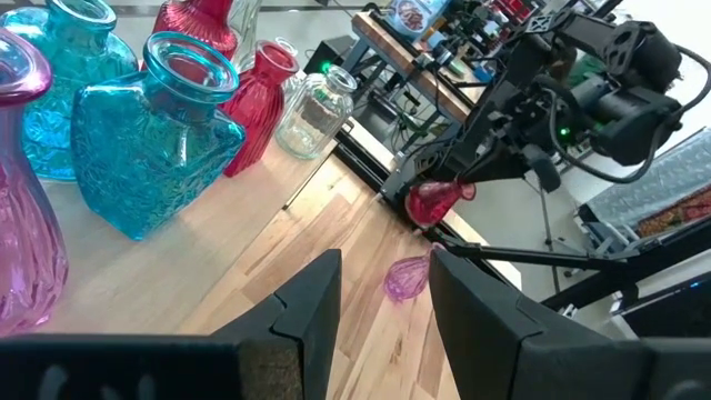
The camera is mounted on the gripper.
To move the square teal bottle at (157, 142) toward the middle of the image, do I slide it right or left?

right

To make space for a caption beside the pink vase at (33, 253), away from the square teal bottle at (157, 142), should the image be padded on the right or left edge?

left

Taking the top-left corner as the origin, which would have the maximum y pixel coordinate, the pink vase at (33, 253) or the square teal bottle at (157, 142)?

the pink vase

